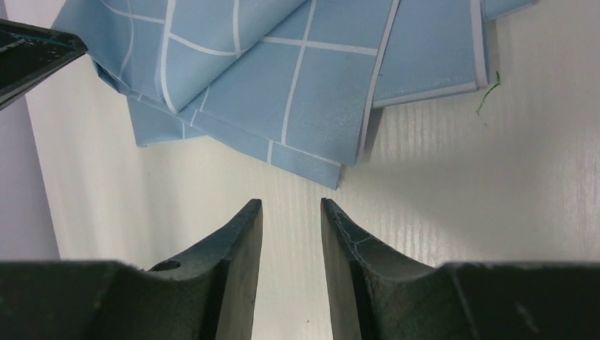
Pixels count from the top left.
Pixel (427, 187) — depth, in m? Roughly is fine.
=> I'd estimate 0.15m.
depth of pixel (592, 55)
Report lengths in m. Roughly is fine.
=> Pixel (592, 55) sits about 0.11m away.
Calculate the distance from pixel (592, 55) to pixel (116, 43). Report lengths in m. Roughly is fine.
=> Close to 0.33m.
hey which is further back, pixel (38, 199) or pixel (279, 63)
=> Pixel (38, 199) is farther.
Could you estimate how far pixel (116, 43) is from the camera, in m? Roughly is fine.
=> 0.28m from the camera.
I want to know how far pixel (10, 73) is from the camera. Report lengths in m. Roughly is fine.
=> Close to 0.22m.
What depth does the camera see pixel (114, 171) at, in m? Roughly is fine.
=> Looks like 0.39m.
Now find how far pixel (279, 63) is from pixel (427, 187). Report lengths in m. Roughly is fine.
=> 0.11m
